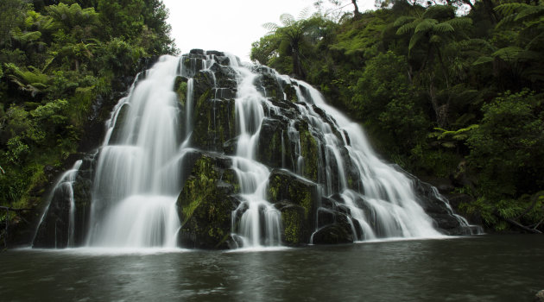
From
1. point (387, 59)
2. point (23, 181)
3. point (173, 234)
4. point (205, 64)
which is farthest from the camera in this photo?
point (205, 64)

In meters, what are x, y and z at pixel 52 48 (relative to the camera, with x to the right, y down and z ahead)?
(-13.51, -6.29, 19.12)

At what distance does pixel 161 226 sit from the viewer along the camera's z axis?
8.66 m

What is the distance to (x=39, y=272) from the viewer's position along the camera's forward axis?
5.28 meters

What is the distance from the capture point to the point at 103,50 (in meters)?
18.7

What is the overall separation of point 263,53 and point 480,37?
16.7m

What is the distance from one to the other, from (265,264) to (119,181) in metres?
7.09

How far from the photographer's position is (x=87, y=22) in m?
21.3

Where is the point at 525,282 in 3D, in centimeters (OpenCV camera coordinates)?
(327, 170, 402)

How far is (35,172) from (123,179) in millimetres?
4200

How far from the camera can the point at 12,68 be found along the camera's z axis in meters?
15.1

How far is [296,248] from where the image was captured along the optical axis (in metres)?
7.56

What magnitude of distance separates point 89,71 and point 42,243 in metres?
11.9

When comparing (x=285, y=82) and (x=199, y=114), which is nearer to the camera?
(x=199, y=114)

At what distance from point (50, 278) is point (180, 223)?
3.95 meters

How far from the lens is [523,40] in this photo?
14.1 metres

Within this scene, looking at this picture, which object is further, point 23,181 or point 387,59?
point 387,59

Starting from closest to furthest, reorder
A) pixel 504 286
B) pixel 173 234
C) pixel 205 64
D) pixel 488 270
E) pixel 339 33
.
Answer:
pixel 504 286 < pixel 488 270 < pixel 173 234 < pixel 205 64 < pixel 339 33

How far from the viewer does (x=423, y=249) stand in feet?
22.6

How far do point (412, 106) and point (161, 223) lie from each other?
39.9 ft

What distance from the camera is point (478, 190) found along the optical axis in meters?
12.5

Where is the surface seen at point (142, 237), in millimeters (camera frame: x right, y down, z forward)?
(-3562, 2395, 8586)

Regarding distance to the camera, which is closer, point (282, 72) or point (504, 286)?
point (504, 286)
